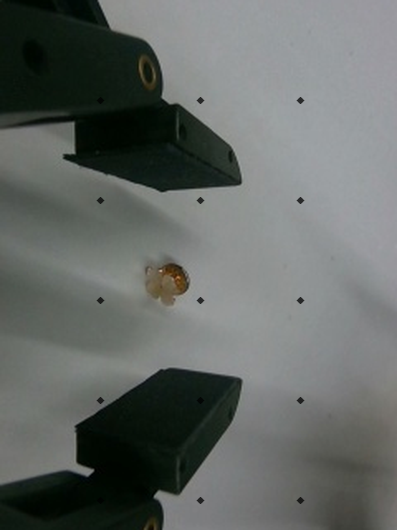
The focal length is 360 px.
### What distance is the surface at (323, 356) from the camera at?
~17.4cm

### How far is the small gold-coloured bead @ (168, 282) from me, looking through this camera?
~12.2cm

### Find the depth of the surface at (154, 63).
~7.2cm

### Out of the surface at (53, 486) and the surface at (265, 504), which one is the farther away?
the surface at (265, 504)

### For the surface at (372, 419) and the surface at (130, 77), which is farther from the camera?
the surface at (372, 419)

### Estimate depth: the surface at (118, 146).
~7.2cm

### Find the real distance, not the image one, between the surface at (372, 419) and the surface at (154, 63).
~20.8cm

